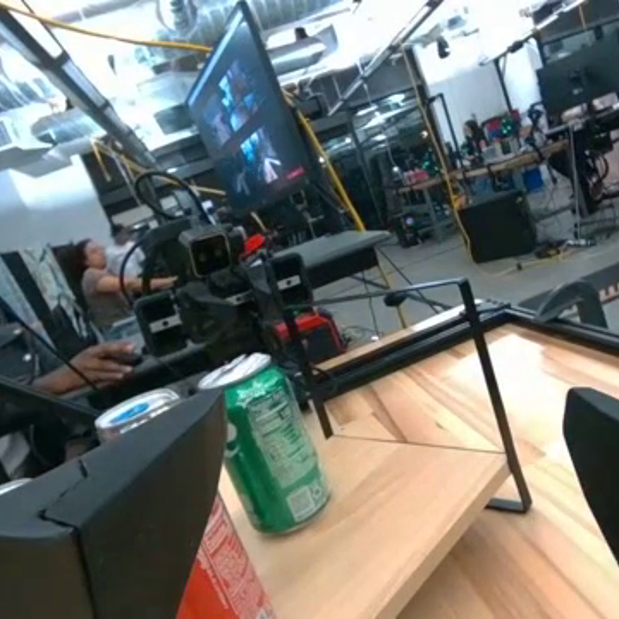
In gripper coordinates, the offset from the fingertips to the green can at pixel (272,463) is 7 centimeters left, 18 centimeters down and 23 centimeters forward.
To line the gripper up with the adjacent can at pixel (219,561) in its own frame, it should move 8 centimeters left and 16 centimeters down.
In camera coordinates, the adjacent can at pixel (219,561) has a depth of 28 centimeters.
